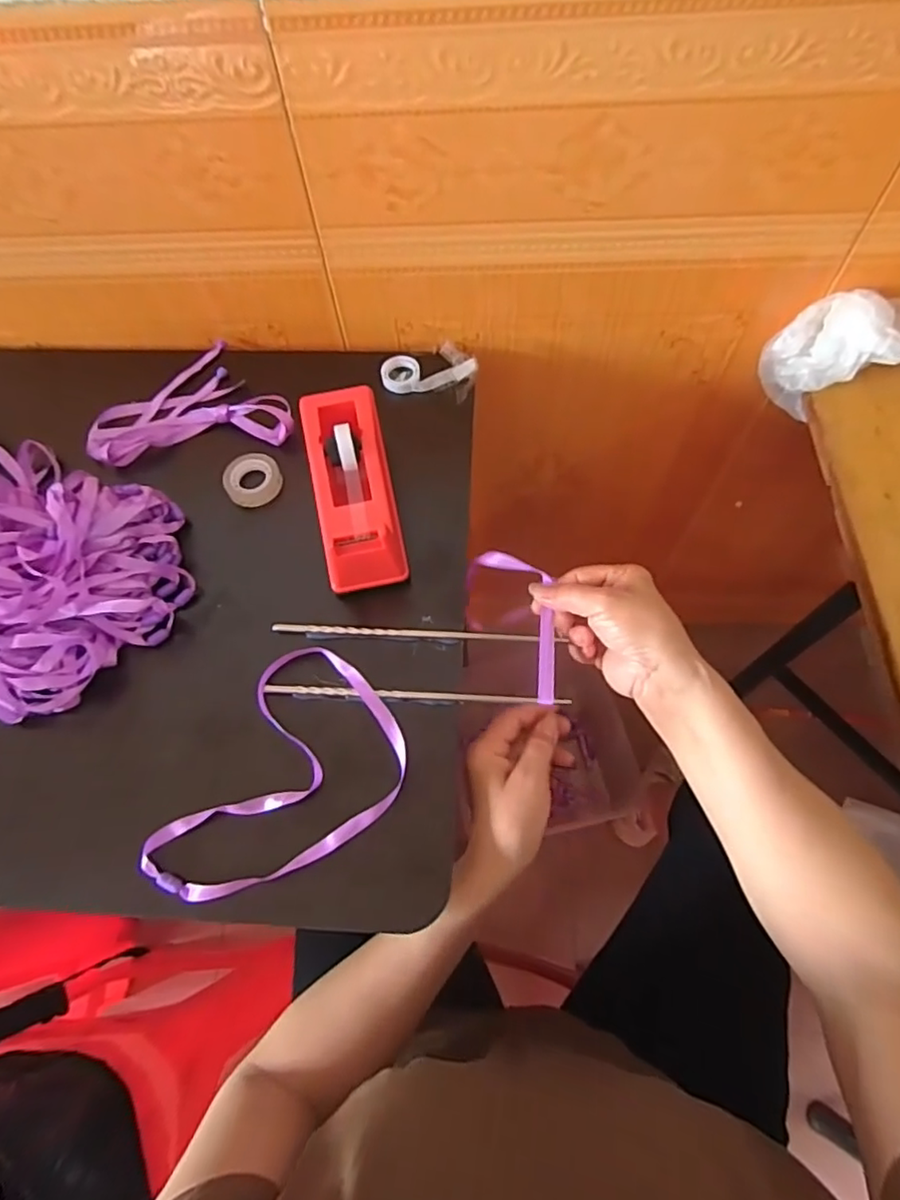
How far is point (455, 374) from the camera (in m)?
0.556
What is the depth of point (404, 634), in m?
0.467
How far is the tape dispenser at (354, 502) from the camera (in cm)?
47.9
